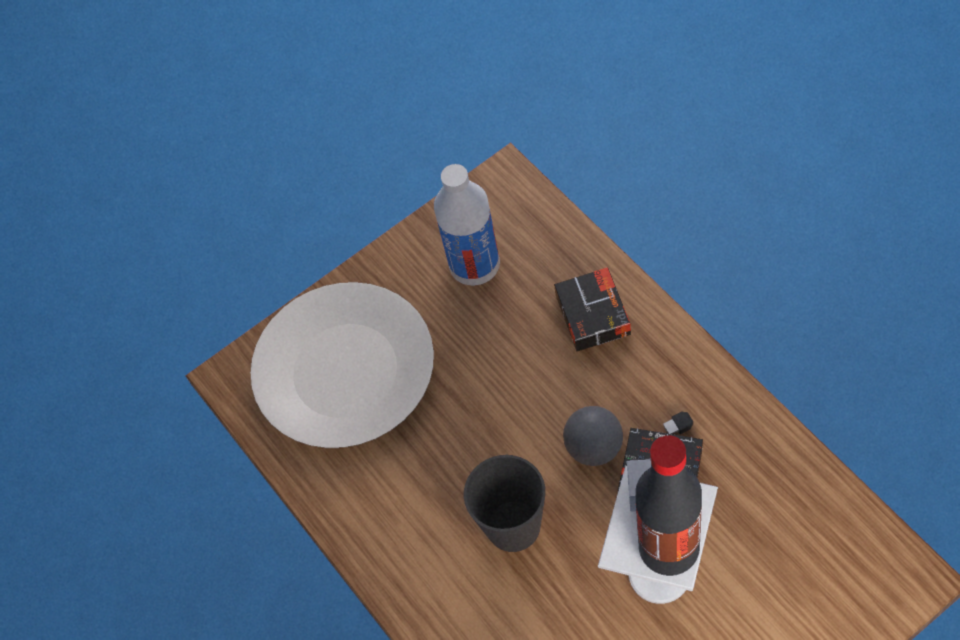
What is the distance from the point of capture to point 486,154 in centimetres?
278.7

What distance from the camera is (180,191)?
282.9cm

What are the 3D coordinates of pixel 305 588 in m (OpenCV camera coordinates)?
(-0.287, 0.442, 2.406)

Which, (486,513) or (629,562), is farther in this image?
(486,513)

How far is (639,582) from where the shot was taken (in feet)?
5.141

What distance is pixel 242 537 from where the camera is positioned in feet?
8.079

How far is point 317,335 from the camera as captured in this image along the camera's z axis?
1.767 meters

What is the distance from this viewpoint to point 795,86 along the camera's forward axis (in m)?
2.781

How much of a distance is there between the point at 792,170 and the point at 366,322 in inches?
47.20

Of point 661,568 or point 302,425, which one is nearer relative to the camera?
point 661,568

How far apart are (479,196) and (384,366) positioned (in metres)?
0.237

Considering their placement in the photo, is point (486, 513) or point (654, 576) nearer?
point (654, 576)

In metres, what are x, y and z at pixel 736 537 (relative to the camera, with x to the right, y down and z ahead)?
(0.278, 0.236, 1.587)

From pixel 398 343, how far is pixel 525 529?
1.050ft

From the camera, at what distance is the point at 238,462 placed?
2532 millimetres

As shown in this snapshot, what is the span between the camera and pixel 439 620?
1.581 meters

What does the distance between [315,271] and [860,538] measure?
4.519 feet
